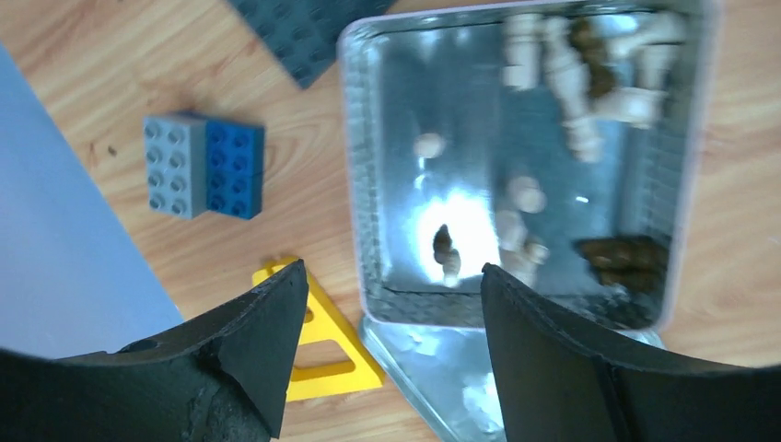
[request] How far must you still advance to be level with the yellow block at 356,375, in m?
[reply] ~0.027 meters.
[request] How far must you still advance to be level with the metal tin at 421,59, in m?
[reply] ~0.149 meters.
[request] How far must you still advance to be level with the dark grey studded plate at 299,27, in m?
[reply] ~0.161 meters.
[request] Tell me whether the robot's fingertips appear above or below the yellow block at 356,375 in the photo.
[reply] Above.
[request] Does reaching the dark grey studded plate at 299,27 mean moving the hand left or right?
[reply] Left.
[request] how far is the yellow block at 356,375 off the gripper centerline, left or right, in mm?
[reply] Left by 32 millimeters.
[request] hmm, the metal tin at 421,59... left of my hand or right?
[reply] Right.
